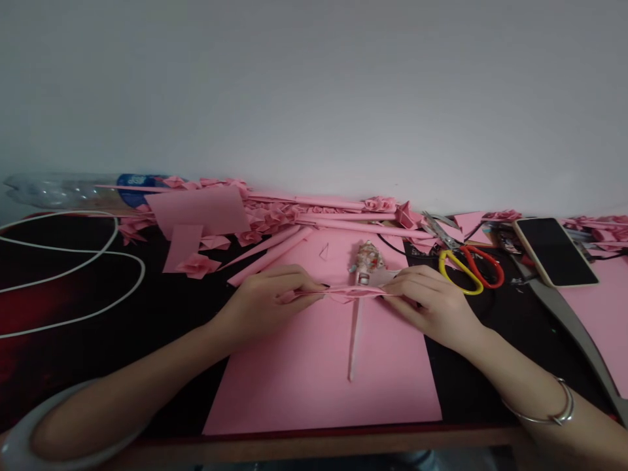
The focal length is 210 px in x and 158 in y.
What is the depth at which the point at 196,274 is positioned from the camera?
30.0cm

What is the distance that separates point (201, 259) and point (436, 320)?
0.29 m

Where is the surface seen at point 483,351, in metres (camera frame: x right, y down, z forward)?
(0.162, 0.150, 0.171)

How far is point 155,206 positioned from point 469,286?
0.48 m

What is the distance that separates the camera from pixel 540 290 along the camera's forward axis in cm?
26.9

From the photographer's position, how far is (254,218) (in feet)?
1.05

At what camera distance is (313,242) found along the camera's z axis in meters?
0.34

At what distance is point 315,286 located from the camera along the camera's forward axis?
224mm

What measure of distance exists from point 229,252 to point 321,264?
141mm

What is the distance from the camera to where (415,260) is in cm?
31.8

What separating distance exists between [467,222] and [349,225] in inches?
9.49

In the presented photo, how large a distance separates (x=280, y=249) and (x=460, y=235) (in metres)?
0.33

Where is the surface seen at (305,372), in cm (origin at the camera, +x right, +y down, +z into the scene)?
(-0.7, 19.1, 22.1)

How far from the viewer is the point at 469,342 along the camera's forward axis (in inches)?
6.78

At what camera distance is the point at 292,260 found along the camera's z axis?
31.5 centimetres

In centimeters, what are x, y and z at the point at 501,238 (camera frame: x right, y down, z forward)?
(36.7, 0.7, 34.1)

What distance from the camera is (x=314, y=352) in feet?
0.77
